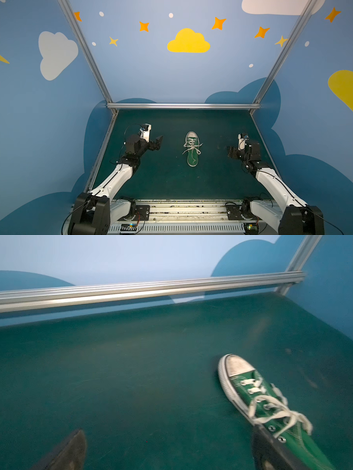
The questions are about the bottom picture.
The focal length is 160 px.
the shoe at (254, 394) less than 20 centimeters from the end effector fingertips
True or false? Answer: False.
